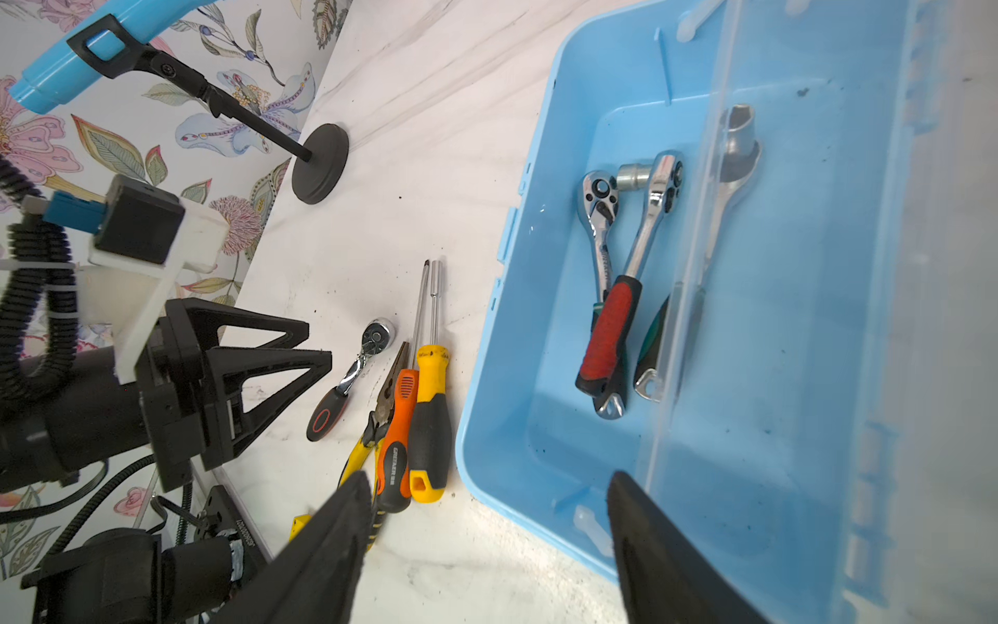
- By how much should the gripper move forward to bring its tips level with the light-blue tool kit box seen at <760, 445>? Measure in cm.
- 6.2 centimetres in the pointing direction.
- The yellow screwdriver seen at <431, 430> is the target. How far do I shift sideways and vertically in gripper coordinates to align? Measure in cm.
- To center the yellow screwdriver seen at <431, 430> on the tool axis, the gripper moves 3.8 centimetres to the left and 11.3 centimetres down.
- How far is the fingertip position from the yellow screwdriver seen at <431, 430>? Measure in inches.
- Distance is 6.9 inches.
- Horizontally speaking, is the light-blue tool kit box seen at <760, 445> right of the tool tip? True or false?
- true
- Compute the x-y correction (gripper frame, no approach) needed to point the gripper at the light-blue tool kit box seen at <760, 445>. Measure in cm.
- Move 14.1 centimetres to the right and 5.5 centimetres down.
